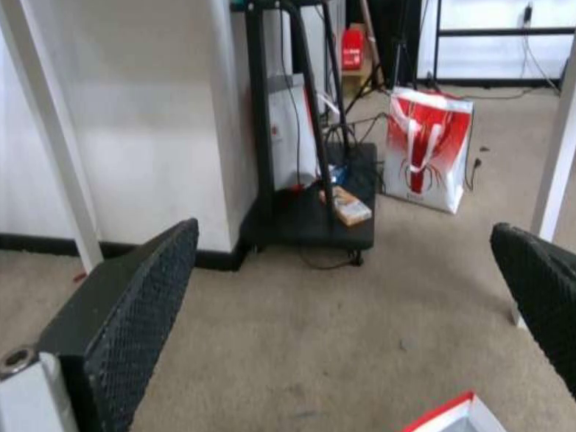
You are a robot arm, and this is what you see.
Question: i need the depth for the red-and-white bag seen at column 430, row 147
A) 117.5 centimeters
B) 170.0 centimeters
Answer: A

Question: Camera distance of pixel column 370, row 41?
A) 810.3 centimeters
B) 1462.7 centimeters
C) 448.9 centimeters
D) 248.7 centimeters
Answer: D

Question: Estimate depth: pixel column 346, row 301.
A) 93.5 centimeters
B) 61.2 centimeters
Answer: A

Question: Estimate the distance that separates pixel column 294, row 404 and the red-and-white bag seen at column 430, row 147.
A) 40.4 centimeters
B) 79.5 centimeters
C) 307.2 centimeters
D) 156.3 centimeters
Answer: B

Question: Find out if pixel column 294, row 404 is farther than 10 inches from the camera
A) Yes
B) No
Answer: A

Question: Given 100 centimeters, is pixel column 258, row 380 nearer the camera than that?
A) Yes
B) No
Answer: A

